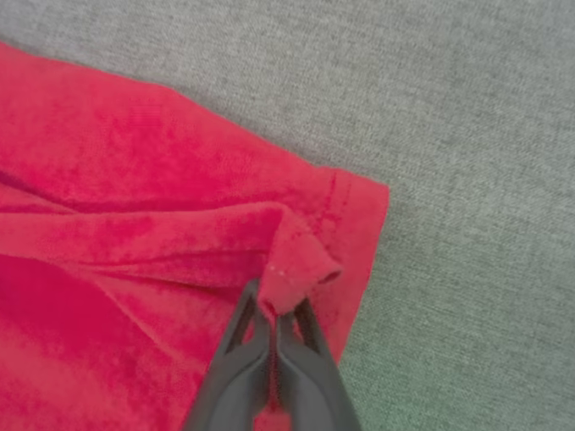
depth of the spot at (443, 250)
(in millimetres)
=> 137 millimetres.
Depth reading at the spot at (117, 391), in millimetres?
=> 126 millimetres.
Compute the norm of the vector from the spot at (31, 30) to the spot at (117, 391). (in millimetres)
=> 130 millimetres.
Which sits in front relative to the camera, the spot at (363, 239) or the spot at (31, 30)?
=> The spot at (363, 239).
